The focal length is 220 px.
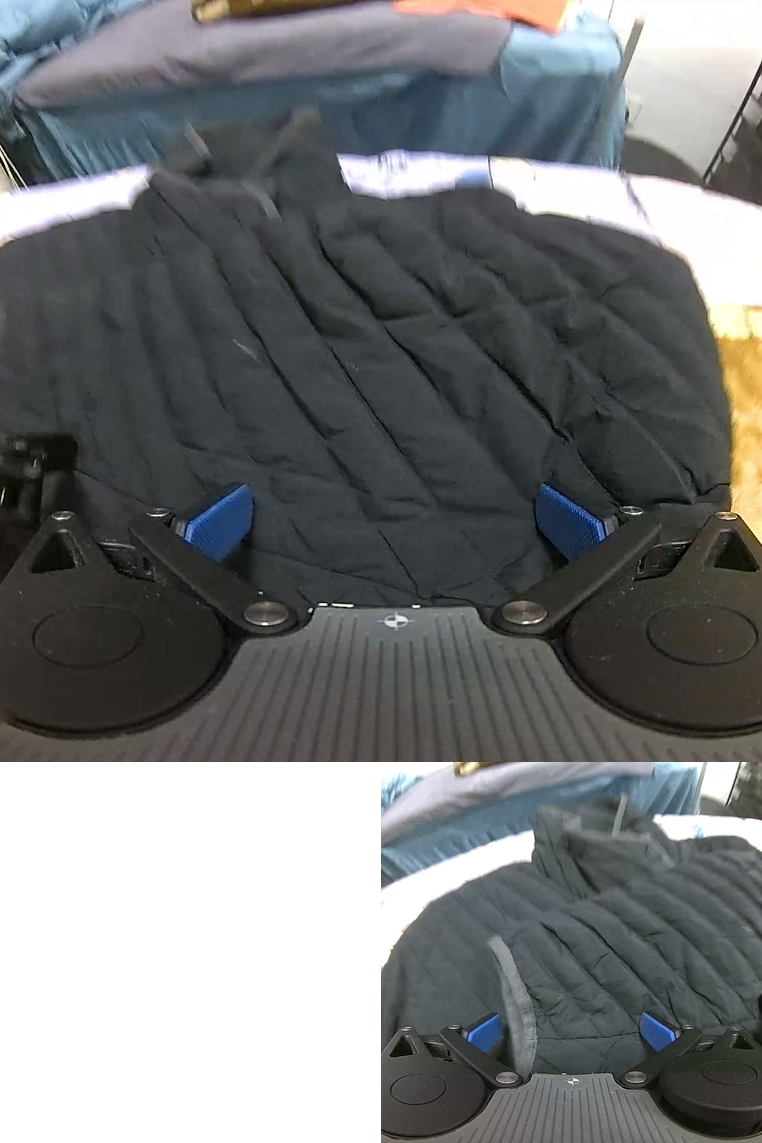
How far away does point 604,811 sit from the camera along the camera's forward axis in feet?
0.777

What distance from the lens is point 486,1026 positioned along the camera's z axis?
111mm

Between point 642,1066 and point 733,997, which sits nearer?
point 642,1066

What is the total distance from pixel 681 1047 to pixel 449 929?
211 millimetres

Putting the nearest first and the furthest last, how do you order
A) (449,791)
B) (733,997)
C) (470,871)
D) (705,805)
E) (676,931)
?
(733,997), (676,931), (470,871), (449,791), (705,805)

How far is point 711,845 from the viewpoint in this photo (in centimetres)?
19.4

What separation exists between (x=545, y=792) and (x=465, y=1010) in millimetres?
599

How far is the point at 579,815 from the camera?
0.798 ft

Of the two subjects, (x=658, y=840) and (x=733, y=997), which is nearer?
(x=733, y=997)

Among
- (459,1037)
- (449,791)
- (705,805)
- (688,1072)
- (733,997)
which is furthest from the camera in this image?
(705,805)

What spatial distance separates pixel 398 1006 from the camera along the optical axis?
15.1 centimetres

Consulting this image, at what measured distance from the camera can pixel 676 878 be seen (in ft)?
0.596

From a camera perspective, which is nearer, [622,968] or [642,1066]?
[642,1066]

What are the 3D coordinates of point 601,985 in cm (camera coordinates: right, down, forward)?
(2.3, 2.5, 16.3)

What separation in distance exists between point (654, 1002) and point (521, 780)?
25.47 inches

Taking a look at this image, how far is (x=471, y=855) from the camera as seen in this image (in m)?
0.299

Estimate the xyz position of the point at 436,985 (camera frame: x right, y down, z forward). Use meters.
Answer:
(-0.121, 0.029, 0.166)

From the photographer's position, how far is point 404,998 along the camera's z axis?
15.8 cm

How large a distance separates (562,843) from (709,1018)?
200 mm

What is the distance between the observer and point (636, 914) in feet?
0.573

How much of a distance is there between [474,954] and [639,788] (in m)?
0.578

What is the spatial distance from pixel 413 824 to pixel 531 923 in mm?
868

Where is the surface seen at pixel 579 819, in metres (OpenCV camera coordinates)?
(0.010, -0.166, 0.236)
